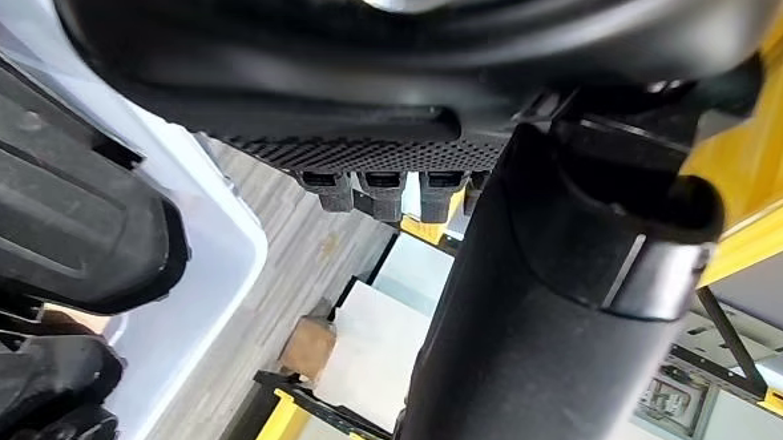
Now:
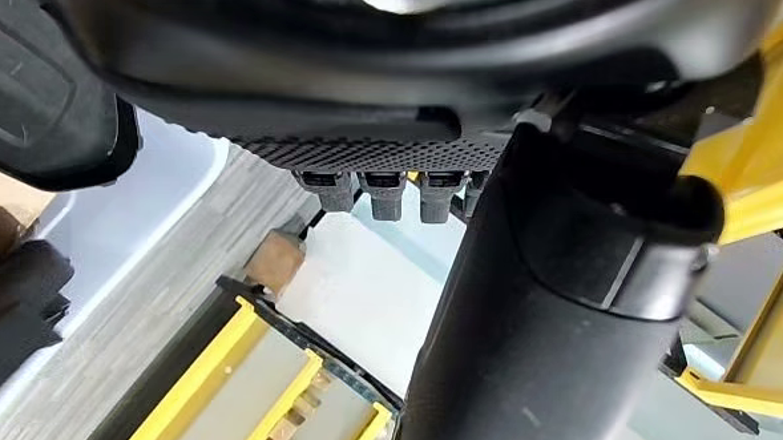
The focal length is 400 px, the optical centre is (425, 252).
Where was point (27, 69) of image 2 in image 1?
[83, 207]
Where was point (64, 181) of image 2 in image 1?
[120, 303]
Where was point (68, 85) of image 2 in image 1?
[121, 214]
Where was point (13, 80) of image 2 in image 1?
[71, 218]
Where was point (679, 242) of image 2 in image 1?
on the gripper
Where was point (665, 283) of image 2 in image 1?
on the gripper
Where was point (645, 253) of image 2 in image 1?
on the gripper
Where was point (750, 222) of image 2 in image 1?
out of view
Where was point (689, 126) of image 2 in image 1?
on the gripper
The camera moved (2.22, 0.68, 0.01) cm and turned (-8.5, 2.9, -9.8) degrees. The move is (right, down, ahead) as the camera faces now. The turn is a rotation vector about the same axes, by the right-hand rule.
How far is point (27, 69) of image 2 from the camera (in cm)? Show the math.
In image 1: (83, 207)
Lens distortion: too large to triangulate
Estimated depth ≈ 27.1 cm
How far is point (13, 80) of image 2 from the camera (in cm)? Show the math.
In image 1: (71, 218)
Lens distortion: too large to triangulate
Estimated depth ≈ 26.7 cm
